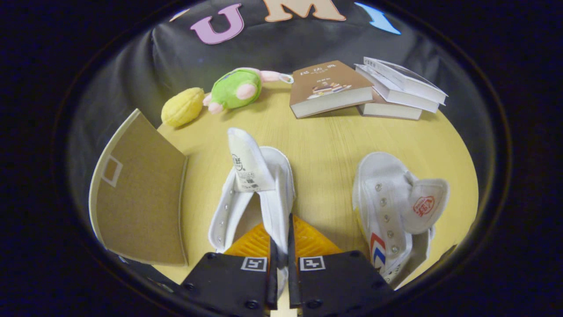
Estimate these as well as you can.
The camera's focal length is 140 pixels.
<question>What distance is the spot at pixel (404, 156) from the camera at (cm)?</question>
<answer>Roughly 18.5 centimeters.</answer>
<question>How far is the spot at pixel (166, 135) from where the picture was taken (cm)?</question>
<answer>Roughly 38.1 centimeters.</answer>
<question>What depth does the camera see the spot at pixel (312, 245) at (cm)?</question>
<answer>Roughly 8.7 centimeters.</answer>
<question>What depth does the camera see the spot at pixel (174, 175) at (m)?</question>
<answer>Roughly 0.216 meters.</answer>
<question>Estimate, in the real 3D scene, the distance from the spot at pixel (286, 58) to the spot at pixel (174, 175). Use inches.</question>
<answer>Roughly 28.9 inches.</answer>
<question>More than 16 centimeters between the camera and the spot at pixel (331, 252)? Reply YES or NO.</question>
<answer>NO.</answer>
